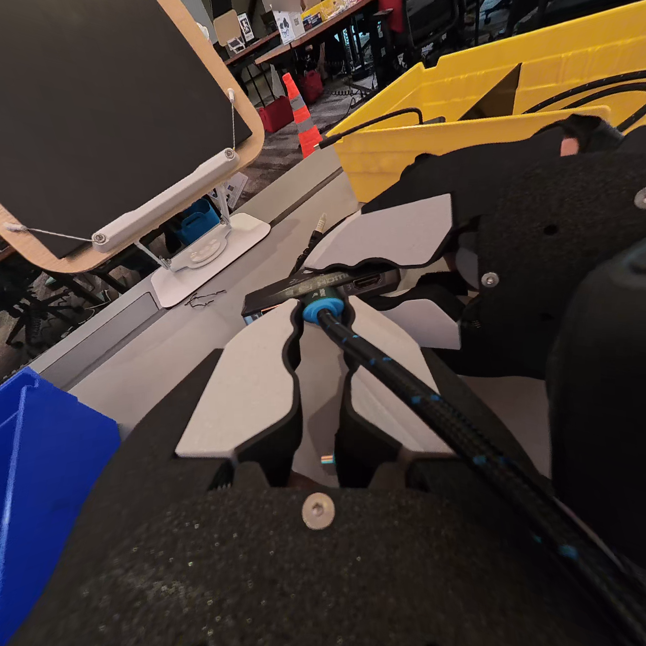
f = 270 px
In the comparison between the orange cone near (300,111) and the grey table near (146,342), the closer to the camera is the grey table.
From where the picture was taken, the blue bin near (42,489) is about 17 centimeters away.
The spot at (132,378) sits 36 centimeters from the camera.
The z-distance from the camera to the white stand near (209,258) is 48 centimeters.
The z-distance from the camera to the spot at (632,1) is 112 centimeters.
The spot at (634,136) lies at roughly 7 centimeters from the camera.
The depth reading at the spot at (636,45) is 27 centimeters.
